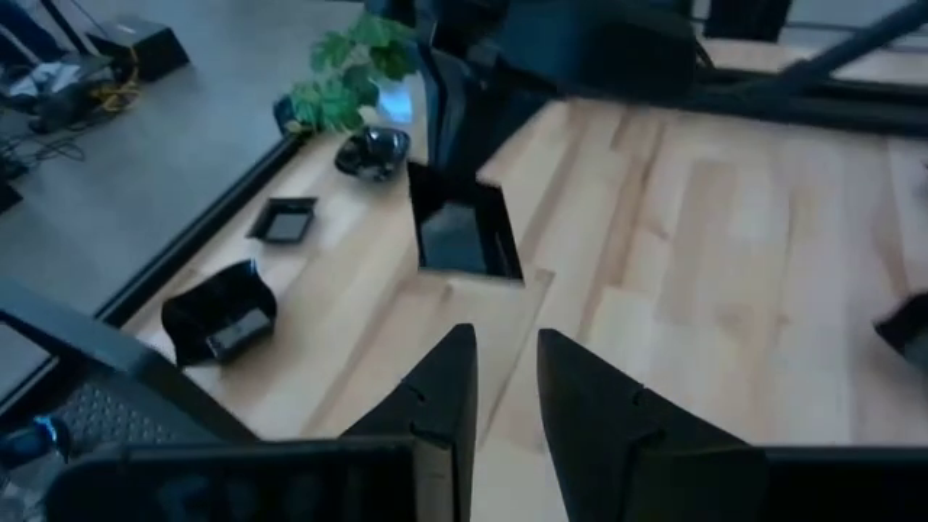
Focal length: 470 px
need to line the fingers up with the small square glossy black plate at (282, 224), which way, left or right? left
Would moving the gripper 0.2 meters in its pointing direction leave it still before the small square glossy black plate at (282, 224)? yes
